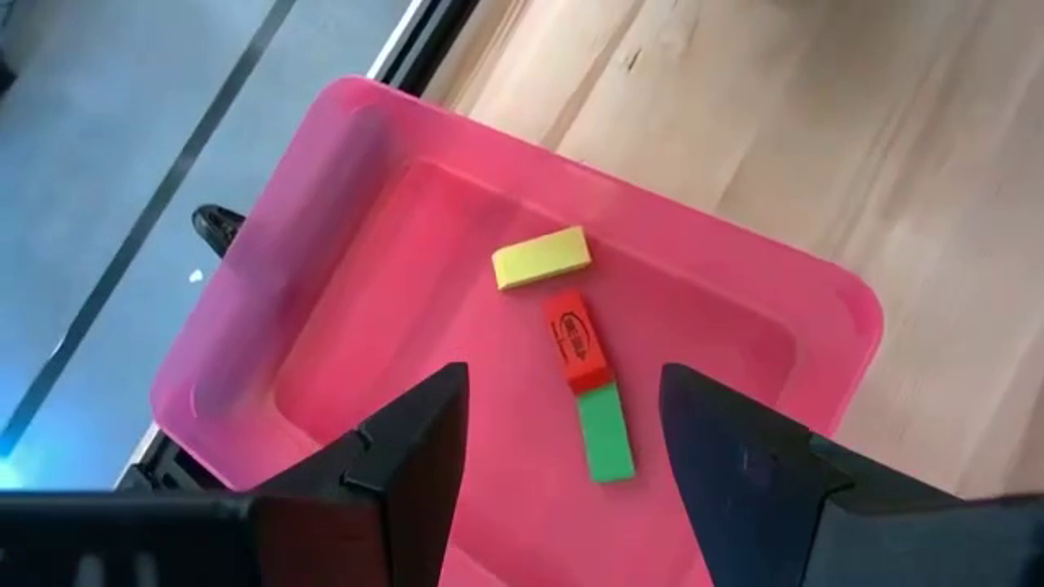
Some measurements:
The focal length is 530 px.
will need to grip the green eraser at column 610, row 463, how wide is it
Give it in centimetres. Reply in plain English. roughly 1.9 centimeters
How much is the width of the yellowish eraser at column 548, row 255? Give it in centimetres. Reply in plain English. Probably around 2.1 centimeters.
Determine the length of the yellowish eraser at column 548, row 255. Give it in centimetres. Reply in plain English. Approximately 4.8 centimeters.
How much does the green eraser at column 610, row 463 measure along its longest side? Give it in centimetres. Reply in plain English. Best guess, 4.1 centimeters.
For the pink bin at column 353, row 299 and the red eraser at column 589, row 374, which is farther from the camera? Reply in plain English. Looks like the pink bin.
